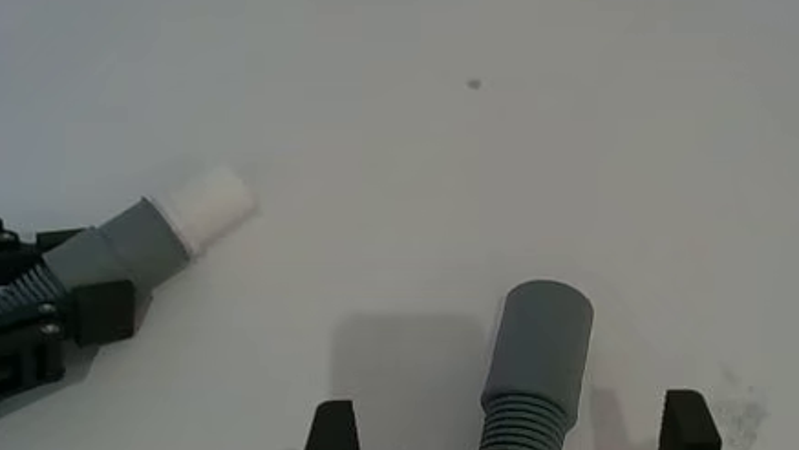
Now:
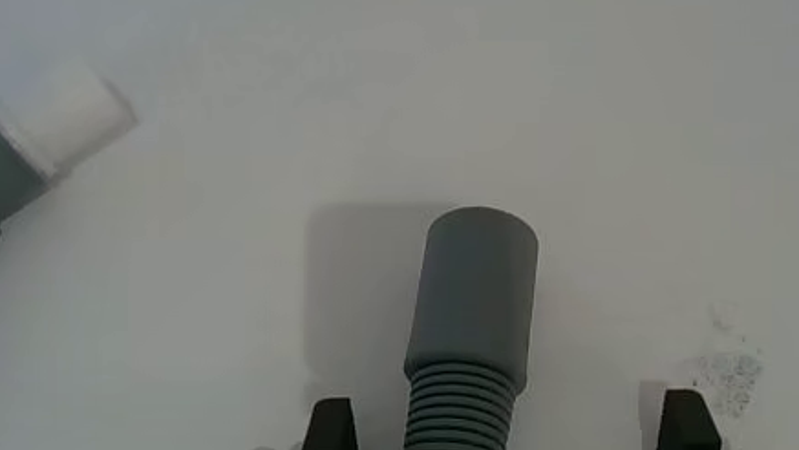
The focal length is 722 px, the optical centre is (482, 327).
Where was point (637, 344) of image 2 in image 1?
[664, 392]
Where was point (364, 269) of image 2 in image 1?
[443, 330]
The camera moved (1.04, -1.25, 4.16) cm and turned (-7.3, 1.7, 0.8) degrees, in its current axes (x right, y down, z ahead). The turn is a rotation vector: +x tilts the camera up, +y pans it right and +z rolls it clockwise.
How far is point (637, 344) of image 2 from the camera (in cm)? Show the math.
In image 1: (664, 392)
Lens distortion: small
With the camera's turn undone = (664, 392) rotated by (7.3, -1.7, -0.8) degrees = (641, 297)
Parallax in y = 297 - 344 = -47 px
Pixels from centre = 297 - 327 = -30 px
Depth = (focal length × move down - pixels from centre × move ahead) / parallax = (722 × (-1.25) - (-30) × 4.16) / (-47) = (-902.5 - (-124.8)) / (-47) = -777.7 / (-47) = 16.5 cm
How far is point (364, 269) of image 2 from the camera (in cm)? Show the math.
In image 1: (443, 330)
Lens distortion: small
With the camera's turn undone = (443, 330) rotated by (7.3, -1.7, -0.8) degrees = (420, 238)
Parallax in x = 420 - 364 = 56 px
Pixels from centre = 420 - 482 = -62 px
Depth = (focal length × move right - pixels from centre × move ahead) / parallax = (722 × 1.04 - (-62) × 4.16) / 56 = (750.88 - (-257.92)) / 56 = 1008.8 / 56 = 18.0 cm
